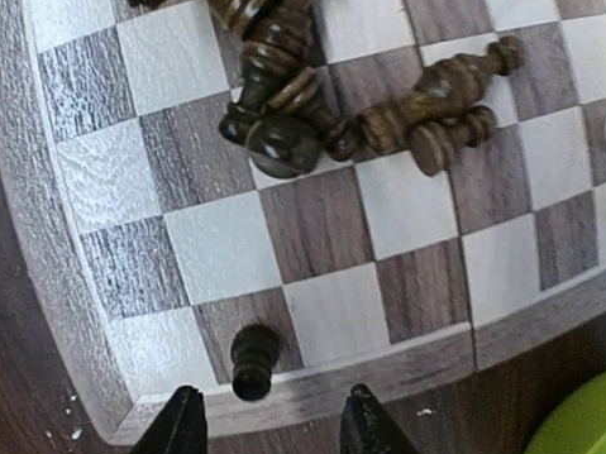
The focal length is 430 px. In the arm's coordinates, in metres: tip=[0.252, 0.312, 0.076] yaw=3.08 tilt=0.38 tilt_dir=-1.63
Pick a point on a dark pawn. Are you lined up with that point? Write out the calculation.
Dark pawn: at (254, 348)
Where the gripper would land: (272, 371)
Offset right in the picture ~ -0.005 m
Offset up in the picture ~ 0.003 m
Picture right, in the arm's axes = (cos(yaw), sin(yaw)) = (cos(3.08), sin(3.08)) = (-0.998, 0.062)
Picture up, in the arm's axes = (-sin(yaw), cos(yaw)) = (-0.062, -0.998)
Move = offset right * picture right + offset up * picture up = -0.005 * (-0.998, 0.062) + 0.003 * (-0.062, -0.998) = (0.005, -0.003) m
Goal = tip + move = (0.252, 0.312) + (0.005, -0.003) = (0.257, 0.309) m
Length of the move = sqrt(0.005**2 + (-0.003)**2) = 0.006 m
Lined up (within 0.02 m)? 0.006 < 0.02, so yes
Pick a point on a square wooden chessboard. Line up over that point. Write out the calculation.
Square wooden chessboard: at (399, 280)
Where the gripper would land: (272, 371)
Offset right in the picture ~ 0.040 m
Offset up in the picture ~ 0.019 m
Picture right, in the arm's axes = (cos(yaw), sin(yaw)) = (cos(3.08), sin(3.08)) = (-0.998, 0.062)
Picture up, in the arm's axes = (-sin(yaw), cos(yaw)) = (-0.062, -0.998)
Move = offset right * picture right + offset up * picture up = 0.040 * (-0.998, 0.062) + 0.019 * (-0.062, -0.998) = (-0.041, -0.016) m
Goal = tip + move = (0.252, 0.312) + (-0.041, -0.016) = (0.211, 0.296) m
Length of the move = sqrt((-0.041)**2 + (-0.016)**2) = 0.044 m
Already lined up (within 0.02 m)? 0.044 >= 0.02, so no
